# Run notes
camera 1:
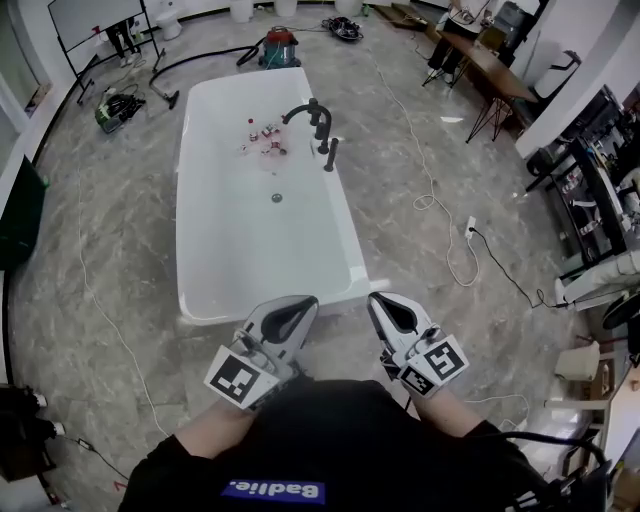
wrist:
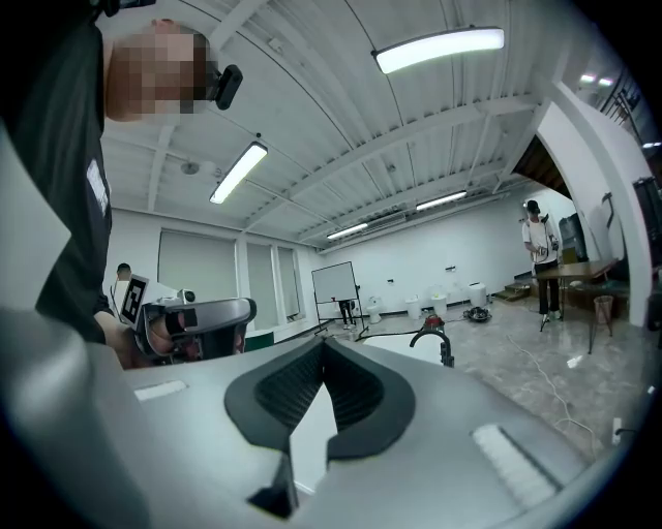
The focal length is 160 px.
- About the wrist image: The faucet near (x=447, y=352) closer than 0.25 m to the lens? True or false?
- False.
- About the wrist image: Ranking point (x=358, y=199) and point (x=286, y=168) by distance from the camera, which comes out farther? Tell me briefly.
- Point (x=358, y=199) is deeper.
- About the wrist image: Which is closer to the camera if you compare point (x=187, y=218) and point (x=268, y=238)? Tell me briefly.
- Going with point (x=187, y=218).
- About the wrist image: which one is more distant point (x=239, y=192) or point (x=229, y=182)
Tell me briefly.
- Point (x=239, y=192), I'd say.
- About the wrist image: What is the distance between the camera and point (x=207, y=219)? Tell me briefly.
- Roughly 2.58 m.
